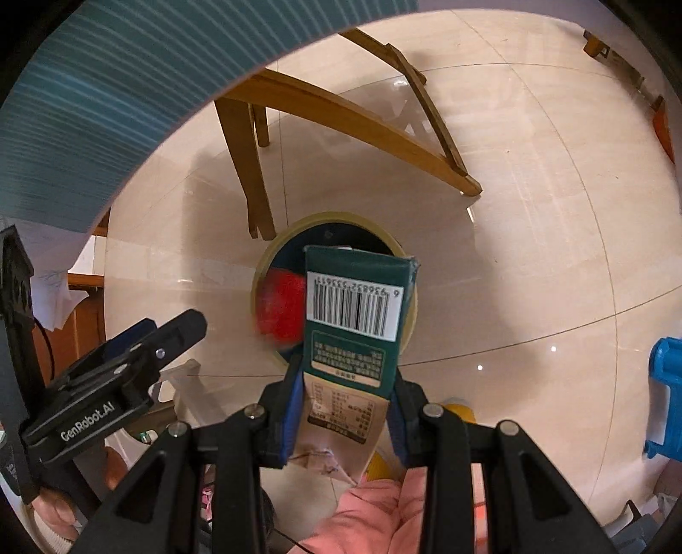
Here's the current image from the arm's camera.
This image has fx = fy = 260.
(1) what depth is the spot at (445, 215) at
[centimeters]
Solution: 50.8 cm
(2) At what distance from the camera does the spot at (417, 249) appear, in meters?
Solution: 0.528 m
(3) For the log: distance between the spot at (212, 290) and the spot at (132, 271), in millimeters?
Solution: 709 mm
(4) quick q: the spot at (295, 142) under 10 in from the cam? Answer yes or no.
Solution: No
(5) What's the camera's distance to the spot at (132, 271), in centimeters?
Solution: 100.1 cm
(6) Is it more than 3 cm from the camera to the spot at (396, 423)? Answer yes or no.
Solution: Yes
